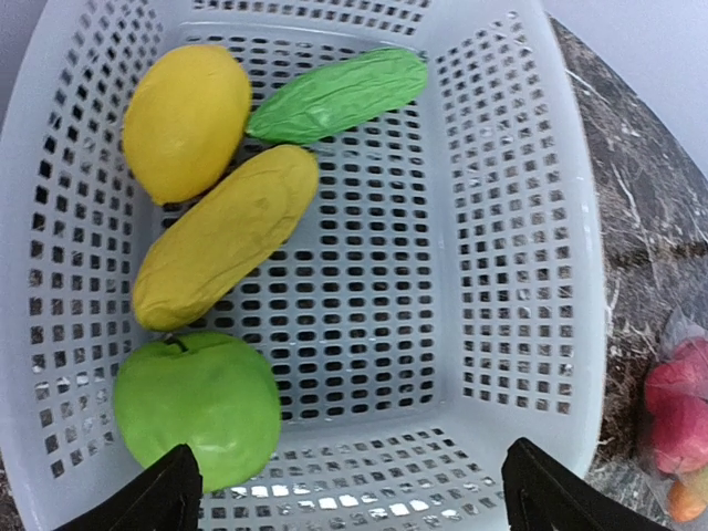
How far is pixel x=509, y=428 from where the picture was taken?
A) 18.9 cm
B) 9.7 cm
A

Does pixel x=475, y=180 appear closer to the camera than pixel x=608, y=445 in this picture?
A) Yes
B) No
A

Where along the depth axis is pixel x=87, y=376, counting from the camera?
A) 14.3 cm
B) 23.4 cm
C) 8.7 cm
A

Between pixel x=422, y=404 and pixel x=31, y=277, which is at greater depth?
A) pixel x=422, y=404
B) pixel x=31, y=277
A

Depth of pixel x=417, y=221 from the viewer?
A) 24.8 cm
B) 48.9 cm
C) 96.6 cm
A

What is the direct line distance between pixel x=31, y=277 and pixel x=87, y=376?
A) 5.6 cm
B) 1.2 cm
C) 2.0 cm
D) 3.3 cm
A

